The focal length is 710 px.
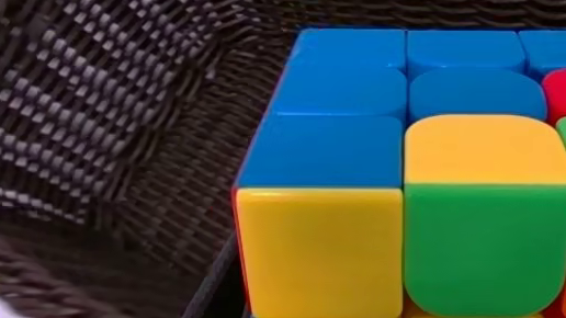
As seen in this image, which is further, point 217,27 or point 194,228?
point 217,27

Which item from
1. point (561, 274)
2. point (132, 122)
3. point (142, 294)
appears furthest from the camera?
point (132, 122)

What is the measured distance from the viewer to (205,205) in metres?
0.343

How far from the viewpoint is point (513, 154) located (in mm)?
84

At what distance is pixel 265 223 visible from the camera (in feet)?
0.275

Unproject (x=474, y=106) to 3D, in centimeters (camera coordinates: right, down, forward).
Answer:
(2.6, -0.7, 9.7)

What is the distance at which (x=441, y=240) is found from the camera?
82 millimetres

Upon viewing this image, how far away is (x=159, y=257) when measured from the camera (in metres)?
0.336

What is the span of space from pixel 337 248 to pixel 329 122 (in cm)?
1.9

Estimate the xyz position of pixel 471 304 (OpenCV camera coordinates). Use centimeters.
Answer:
(2.4, 1.8, 8.6)

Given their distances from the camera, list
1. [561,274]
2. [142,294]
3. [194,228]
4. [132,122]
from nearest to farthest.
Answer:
[561,274], [142,294], [194,228], [132,122]

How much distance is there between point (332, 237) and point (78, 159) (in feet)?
0.945

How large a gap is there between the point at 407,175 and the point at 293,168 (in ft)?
0.045

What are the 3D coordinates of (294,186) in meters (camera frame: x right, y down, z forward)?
(0.002, 0.003, 0.082)

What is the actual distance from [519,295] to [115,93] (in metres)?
0.303

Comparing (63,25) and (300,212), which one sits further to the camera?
(63,25)

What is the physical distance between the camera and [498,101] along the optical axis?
98mm

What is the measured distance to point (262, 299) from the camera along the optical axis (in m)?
0.089

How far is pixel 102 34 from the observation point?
356 mm

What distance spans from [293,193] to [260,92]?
29.4 cm

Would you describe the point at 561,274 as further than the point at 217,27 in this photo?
No

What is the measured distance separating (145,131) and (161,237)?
6.1 centimetres

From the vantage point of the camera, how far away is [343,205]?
0.081 metres
